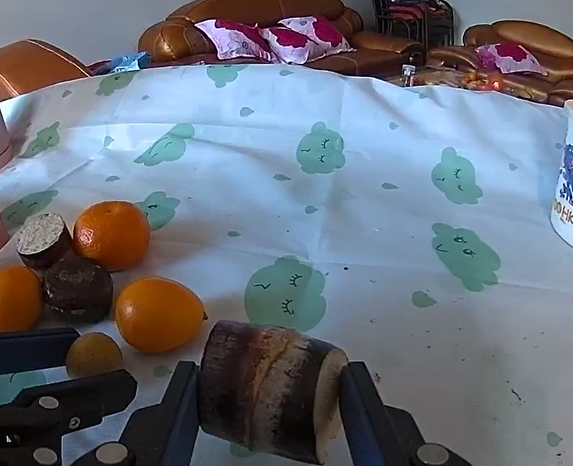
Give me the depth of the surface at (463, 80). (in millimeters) 1874
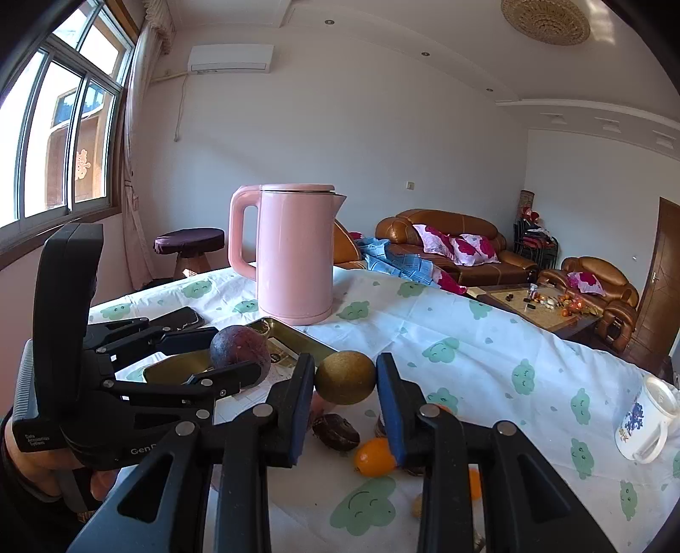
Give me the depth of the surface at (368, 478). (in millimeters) 190
